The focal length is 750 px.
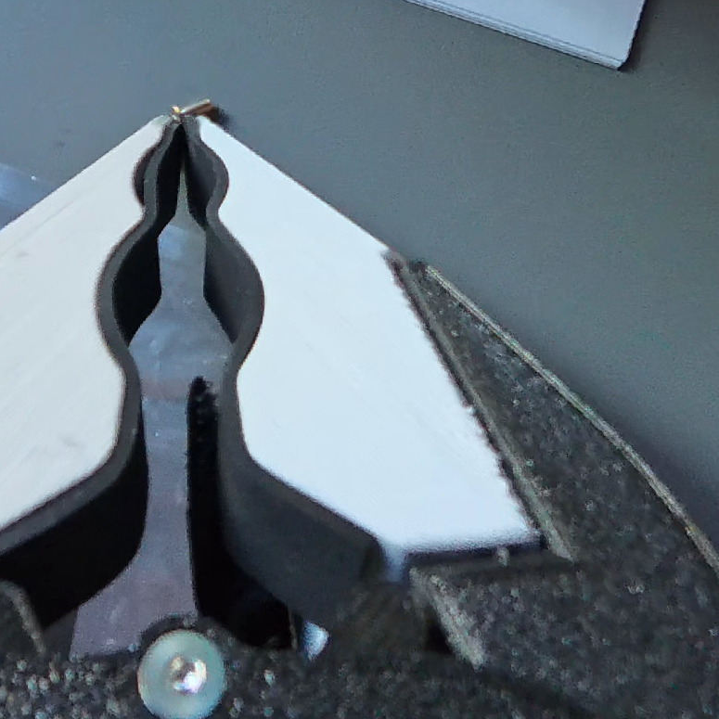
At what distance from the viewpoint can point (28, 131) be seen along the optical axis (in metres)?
0.139

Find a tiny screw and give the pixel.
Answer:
[197,109]

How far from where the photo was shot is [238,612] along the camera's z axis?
0.157 m

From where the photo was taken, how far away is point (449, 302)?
0.094 m

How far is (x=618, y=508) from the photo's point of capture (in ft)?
0.253

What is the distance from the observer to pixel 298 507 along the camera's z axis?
0.072 metres

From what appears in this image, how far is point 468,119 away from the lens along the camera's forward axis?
0.511 ft

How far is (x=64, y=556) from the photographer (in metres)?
0.070

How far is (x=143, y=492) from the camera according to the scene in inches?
3.05
